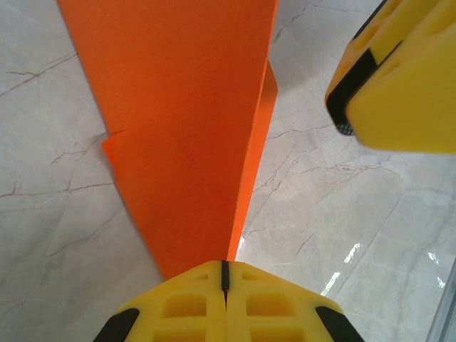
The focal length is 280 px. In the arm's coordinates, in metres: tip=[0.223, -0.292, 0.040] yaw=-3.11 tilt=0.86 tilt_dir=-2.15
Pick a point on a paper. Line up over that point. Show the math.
Paper: at (185, 135)
Where the gripper would land: (192, 270)
Offset right in the picture ≈ -0.013 m
Offset up in the picture ≈ 0.048 m
Picture right, in the arm's axes = (cos(yaw), sin(yaw)) = (cos(-3.11), sin(-3.11)) = (-1.000, -0.032)
Picture up, in the arm's axes = (-sin(yaw), cos(yaw)) = (0.032, -1.000)
Move = offset right · picture right + offset up · picture up = -0.013 · (-1.000, -0.032) + 0.048 · (0.032, -1.000) = (0.015, -0.048) m
Goal = tip + move = (0.223, -0.292) + (0.015, -0.048) = (0.238, -0.340) m
Distance to move = √(0.015² + (-0.048)²) = 0.050 m
Lined up before moving (within 0.02 m)? 0.050 ≥ 0.02, so no
